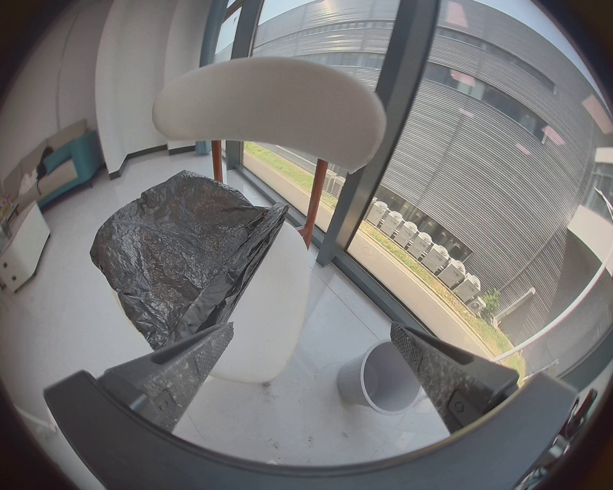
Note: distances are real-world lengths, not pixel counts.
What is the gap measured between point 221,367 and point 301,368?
18.57 inches

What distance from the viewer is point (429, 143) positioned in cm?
47.4

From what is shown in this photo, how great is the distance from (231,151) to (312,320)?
1726 millimetres

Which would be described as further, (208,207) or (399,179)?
(399,179)

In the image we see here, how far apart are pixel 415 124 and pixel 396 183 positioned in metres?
0.256

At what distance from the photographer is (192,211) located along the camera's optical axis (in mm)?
325

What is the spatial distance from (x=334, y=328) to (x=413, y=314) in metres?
0.443

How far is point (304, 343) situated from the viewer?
60.8 centimetres

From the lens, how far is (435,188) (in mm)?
527

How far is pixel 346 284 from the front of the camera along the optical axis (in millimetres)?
864

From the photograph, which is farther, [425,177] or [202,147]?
[202,147]

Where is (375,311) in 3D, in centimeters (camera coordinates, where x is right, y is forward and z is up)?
(35.6, 77.7, -33.9)

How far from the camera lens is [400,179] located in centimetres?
61.0

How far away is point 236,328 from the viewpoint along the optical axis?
22.1cm

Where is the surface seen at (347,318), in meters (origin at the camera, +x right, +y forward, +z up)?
(0.190, 0.726, -0.342)

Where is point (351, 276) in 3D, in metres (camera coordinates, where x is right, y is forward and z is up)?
(0.244, 0.877, -0.172)

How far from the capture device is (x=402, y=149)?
1.808 feet

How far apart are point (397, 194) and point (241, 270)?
68.1cm

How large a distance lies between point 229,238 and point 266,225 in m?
0.083

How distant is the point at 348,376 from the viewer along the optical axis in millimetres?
430

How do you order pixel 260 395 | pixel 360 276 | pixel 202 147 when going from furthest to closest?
pixel 202 147 > pixel 360 276 > pixel 260 395

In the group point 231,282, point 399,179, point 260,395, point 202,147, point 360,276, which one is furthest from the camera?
point 202,147
